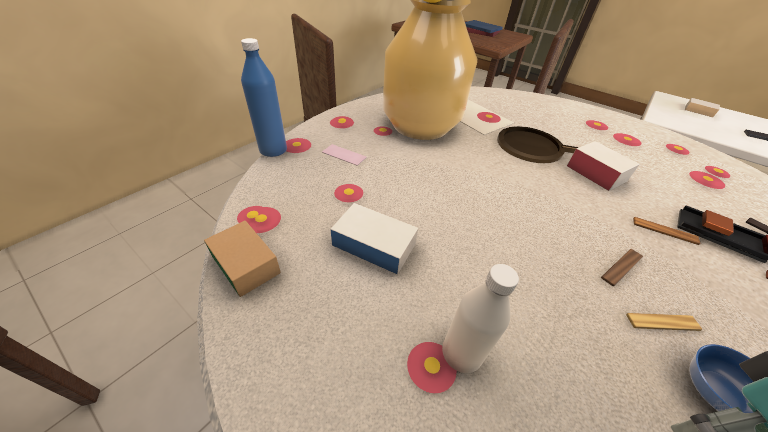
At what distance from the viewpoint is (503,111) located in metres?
1.147

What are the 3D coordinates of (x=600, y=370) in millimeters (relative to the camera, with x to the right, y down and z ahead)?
(338, 241, 485)

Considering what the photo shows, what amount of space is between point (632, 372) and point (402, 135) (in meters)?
0.775

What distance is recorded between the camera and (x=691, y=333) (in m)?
0.539

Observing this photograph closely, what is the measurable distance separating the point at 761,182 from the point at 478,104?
0.848 metres

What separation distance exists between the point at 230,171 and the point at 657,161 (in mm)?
2164

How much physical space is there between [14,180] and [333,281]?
1850 mm

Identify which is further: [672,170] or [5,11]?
[5,11]

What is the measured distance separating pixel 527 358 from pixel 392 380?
218 mm

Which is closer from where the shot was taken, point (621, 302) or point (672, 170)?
point (621, 302)

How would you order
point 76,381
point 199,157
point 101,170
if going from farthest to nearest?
point 199,157
point 101,170
point 76,381

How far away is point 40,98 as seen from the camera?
4.524 ft

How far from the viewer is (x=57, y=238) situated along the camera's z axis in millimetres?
1582

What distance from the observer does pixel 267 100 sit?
0.749 meters

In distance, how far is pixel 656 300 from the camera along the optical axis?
0.584 metres

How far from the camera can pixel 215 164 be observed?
2106 mm

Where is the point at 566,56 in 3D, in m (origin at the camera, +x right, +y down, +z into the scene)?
(1.825, -1.595, 3.108)

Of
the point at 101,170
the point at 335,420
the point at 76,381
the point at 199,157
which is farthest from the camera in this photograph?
the point at 199,157

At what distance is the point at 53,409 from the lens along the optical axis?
3.468 feet

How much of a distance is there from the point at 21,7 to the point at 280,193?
4.877ft

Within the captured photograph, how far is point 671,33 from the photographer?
268.1cm

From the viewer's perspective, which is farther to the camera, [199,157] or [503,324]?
[199,157]

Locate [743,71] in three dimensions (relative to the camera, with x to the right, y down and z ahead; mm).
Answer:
(2937, -1181, 2539)
